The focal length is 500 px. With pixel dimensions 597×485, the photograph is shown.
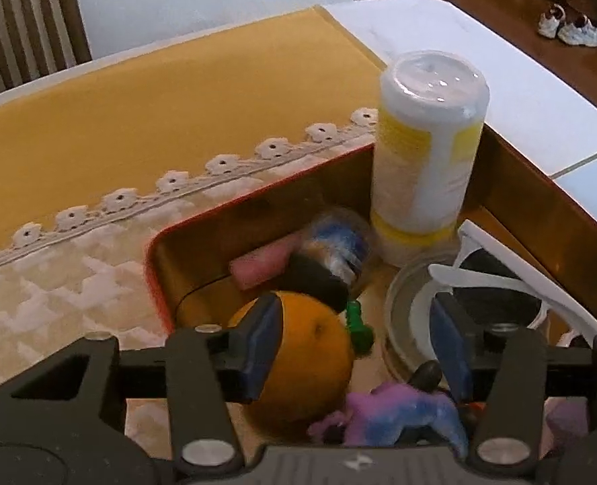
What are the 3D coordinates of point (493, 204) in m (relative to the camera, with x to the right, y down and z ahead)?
(0.109, -0.020, 0.267)

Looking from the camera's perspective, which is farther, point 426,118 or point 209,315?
point 209,315

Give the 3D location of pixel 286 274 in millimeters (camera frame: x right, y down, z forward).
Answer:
(-6, 15, 238)

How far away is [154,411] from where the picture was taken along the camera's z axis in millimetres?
227

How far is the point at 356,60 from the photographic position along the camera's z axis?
388 mm

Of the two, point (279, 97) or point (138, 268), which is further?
point (279, 97)

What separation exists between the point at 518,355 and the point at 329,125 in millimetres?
273

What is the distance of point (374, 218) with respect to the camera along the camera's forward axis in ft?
0.811

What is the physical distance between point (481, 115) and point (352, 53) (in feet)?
0.787

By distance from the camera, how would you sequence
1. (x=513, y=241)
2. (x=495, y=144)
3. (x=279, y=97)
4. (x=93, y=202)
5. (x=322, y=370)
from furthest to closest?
(x=279, y=97)
(x=93, y=202)
(x=513, y=241)
(x=495, y=144)
(x=322, y=370)

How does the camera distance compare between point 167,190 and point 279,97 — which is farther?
point 279,97

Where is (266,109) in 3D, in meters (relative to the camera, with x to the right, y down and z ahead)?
(-0.024, -0.095, 0.355)

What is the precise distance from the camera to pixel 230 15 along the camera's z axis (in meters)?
1.126

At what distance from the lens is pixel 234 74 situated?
385 mm

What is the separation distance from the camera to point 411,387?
0.177 meters

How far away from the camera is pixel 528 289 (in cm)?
19.3

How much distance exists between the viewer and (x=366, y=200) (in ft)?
0.878

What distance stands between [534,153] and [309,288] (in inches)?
7.82

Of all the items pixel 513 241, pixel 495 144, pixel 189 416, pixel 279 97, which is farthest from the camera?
pixel 279 97

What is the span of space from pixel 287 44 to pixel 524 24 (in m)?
1.850

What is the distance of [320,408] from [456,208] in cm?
11.0

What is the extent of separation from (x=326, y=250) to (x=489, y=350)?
5.41 inches

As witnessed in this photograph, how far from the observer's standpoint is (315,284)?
0.229 meters
